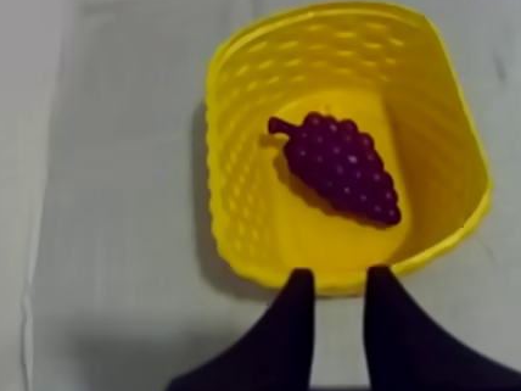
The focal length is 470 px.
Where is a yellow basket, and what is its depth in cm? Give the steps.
Pixel: (237, 199)
Opposite edges: (209, 184), (467, 110)
Size in the image = sqrt((467 - 209)^2 + (184 - 110)^2) = 268 px
True size ≈ 19.4 cm
Depth = focal length * true size / size in the image = 470 * 19.4 / 268 = 34.0 cm
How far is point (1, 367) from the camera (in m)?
0.373
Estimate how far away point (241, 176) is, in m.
0.394
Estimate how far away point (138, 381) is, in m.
0.380
